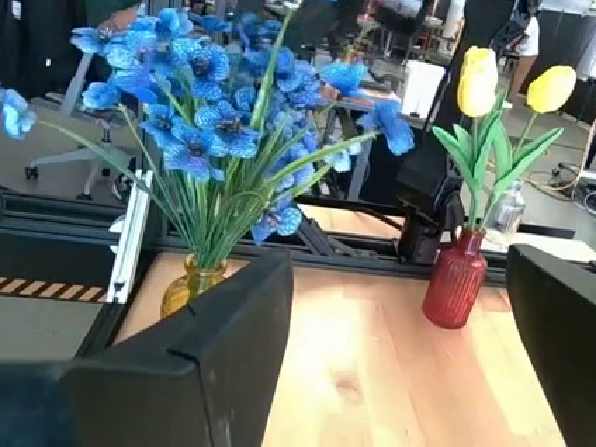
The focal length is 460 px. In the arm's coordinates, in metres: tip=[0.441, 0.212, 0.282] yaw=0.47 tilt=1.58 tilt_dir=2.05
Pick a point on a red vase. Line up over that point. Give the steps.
Red vase: pixel (458, 270)
Going straight down, the gripper lands: below the picture
Error right in the picture ≈ 0.152 m
Error up in the picture ≈ 0.375 m
Picture right, in the arm's axes = (cos(yaw), sin(yaw)) = (cos(0.47), sin(0.47)) = (0.892, 0.453)
Picture up, in the arm's axes = (-sin(yaw), cos(yaw)) = (-0.453, 0.892)
Move = error right × picture right + error up × picture up = 0.152 × (0.892, 0.453) + 0.375 × (-0.453, 0.892) = (-0.034, 0.403) m
Target = tip + move = (0.441, 0.212) + (-0.034, 0.403) = (0.407, 0.615) m
Distance to move = √((-0.034)² + 0.403²) = 0.404 m
Lined up to begin with (within 0.02 m)? 0.404 ≥ 0.02, so no
